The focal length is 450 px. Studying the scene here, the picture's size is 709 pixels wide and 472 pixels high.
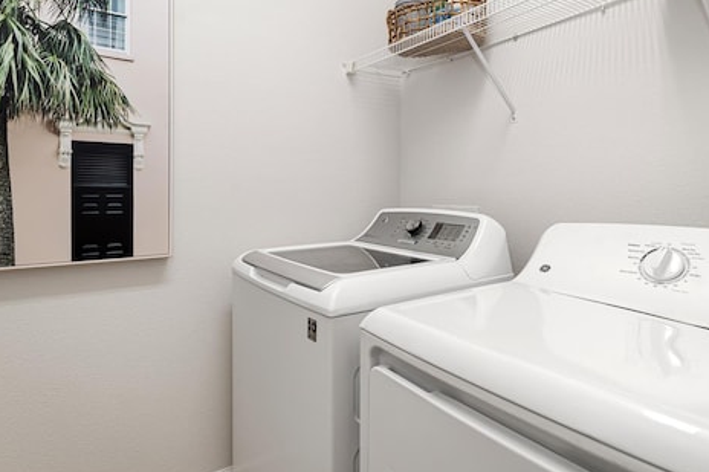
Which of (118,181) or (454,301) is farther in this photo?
(118,181)

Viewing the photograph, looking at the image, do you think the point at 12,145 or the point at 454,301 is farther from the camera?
the point at 12,145

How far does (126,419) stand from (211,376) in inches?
11.9

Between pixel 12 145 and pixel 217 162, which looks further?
pixel 217 162

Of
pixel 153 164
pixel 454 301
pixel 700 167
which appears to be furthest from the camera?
pixel 153 164

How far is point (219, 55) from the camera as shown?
62.4 inches

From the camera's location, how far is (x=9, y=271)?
1.28m

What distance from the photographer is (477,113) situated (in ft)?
5.71

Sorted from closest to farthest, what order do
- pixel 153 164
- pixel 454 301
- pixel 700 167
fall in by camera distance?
pixel 454 301 → pixel 700 167 → pixel 153 164

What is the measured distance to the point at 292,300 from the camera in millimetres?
1129

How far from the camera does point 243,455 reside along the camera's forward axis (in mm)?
1509

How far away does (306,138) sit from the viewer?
1.81 meters

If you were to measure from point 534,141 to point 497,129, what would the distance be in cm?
16

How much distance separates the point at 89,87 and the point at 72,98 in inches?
2.3

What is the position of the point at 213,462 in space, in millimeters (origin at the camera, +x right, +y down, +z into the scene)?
(-531, 841, 1702)

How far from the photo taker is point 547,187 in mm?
1531

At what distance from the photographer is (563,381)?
62 cm

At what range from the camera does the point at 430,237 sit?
1.51 metres

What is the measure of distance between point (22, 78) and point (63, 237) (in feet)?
1.53

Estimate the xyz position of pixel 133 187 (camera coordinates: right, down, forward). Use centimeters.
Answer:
(-72, -16, 142)

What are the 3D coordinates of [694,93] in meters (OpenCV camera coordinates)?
(0.87, -0.37, 1.19)

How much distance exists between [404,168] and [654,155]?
103 centimetres

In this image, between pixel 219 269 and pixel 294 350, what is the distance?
64cm
